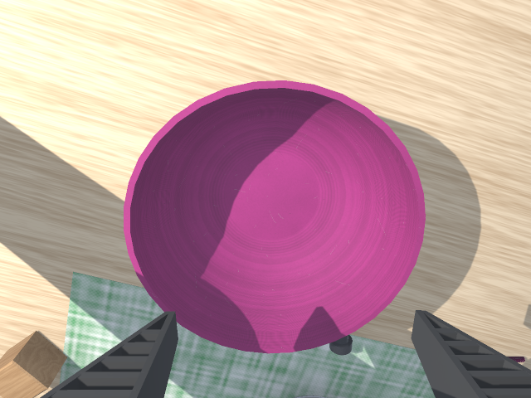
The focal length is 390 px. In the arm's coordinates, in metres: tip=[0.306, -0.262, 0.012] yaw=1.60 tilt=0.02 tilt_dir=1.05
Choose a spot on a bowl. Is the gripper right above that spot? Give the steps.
Bowl: at (274, 216)
Where the gripper would land: (281, 216)
Error right in the image ≈ -0.005 m
Error up in the image ≈ -0.001 m
Image right, in the arm's axes = (cos(yaw), sin(yaw)) = (cos(1.60), sin(1.60)) = (-0.029, 1.000)
Image up, in the arm's axes = (-sin(yaw), cos(yaw)) = (-1.000, -0.029)
Move = error right × image right + error up × image up = -0.005 × (-0.029, 1.000) + (-0.001) × (-1.000, -0.029) = (0.001, -0.005) m
New position = tip + move = (0.306, -0.262) + (0.001, -0.005) = (0.307, -0.267) m
Length of the move = √(0.001² + (-0.005)²) = 0.005 m
Lined up (within 0.02 m)? 0.005 < 0.02, so yes
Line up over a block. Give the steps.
Block: at (29, 367)
Where the gripper would land: (281, 216)
Error right in the image ≈ -0.164 m
Error up in the image ≈ -0.095 m
Image right, in the arm's axes = (cos(yaw), sin(yaw)) = (cos(1.60), sin(1.60)) = (-0.029, 1.000)
Image up, in the arm's axes = (-sin(yaw), cos(yaw)) = (-1.000, -0.029)
Move = error right × image right + error up × image up = -0.164 × (-0.029, 1.000) + (-0.095) × (-1.000, -0.029) = (0.100, -0.161) m
New position = tip + move = (0.306, -0.262) + (0.100, -0.161) = (0.406, -0.423) m
Length of the move = √(0.100² + (-0.161)²) = 0.190 m
Lined up before moving (within 0.02 m)? 0.190 ≥ 0.02, so no
